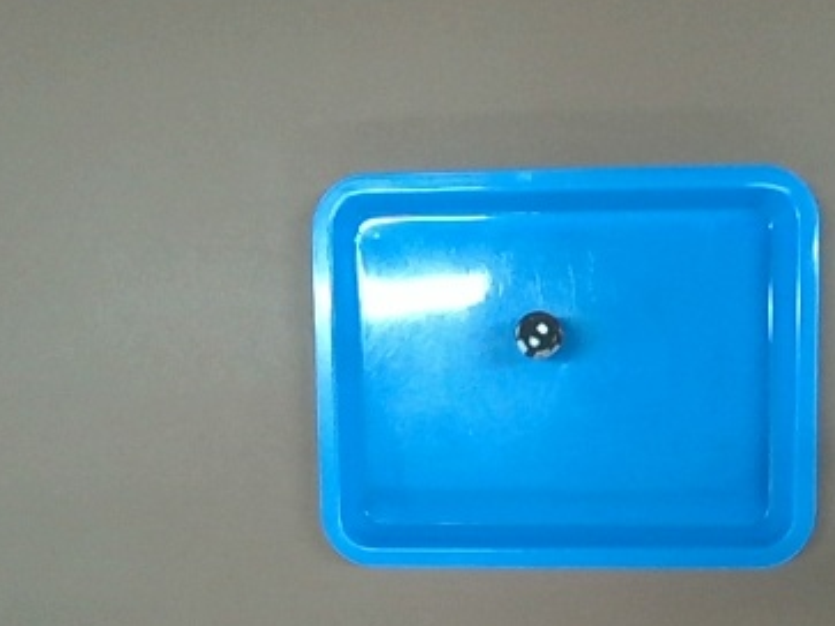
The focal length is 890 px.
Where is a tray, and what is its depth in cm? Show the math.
Location: (567, 532)
Edge pixels: (316, 367), (817, 367)
Span in pixels = 817 - 316 = 501 px
Real span ≈ 33.3 cm
Depth = focal length · real span / span in pixels = 890 · 33.3 / 501 = 59.2 cm
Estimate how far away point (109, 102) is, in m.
0.617
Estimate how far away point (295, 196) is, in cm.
61.6
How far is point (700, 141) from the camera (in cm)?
60.1
